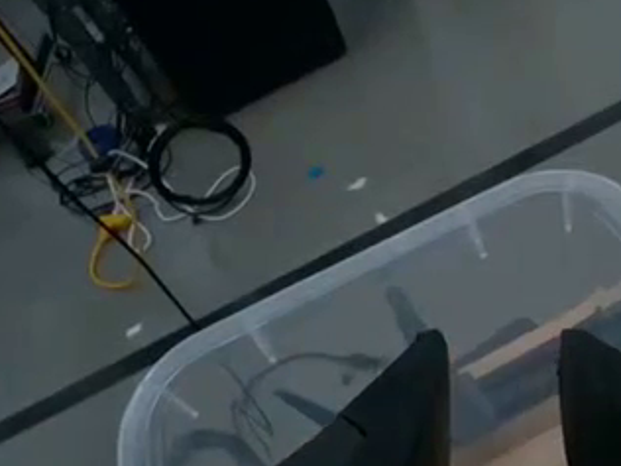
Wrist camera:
Question: What's the distance to point (344, 61) from the camera position? In m, please. Just the number.
Answer: 2.32

Question: Check whether point (342, 124) lies at a greater depth than point (472, 291). Reply YES or NO.
Answer: YES.

Question: Which one's nearer, point (6, 404) or point (484, 284)?
Answer: point (484, 284)

Question: Quick sanity check: point (73, 431) more than 1 m out from the camera? Reply YES or NO.
Answer: YES.

Question: Estimate the camera's range to point (160, 272). In m, please. Just the number.
Answer: 1.91

Question: Estimate the true distance between point (73, 431) and point (160, 272). In m, please. Just the number.
Answer: 0.48

Question: Find the real distance, not the image one, between point (484, 284) and point (344, 61). In m, please. Just the number.
Answer: 2.19

